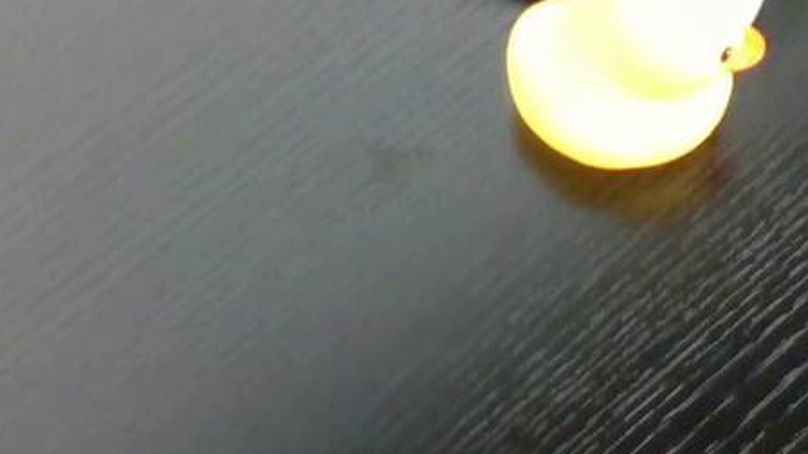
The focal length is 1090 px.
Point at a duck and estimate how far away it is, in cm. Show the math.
Position in the image: (623, 65)
Endpoints: (518, 110), (755, 29)
Size in pixels = sqrt((755 - 518)**2 + (110 - 29)**2) = 250 px
Actual size ~ 5.1 cm
Distance from the camera = focal length * actual size / size in pixels = 1090 * 5.1 / 250 = 22.2 cm
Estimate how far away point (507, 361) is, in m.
0.23
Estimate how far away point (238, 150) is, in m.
0.26
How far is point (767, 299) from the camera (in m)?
0.23
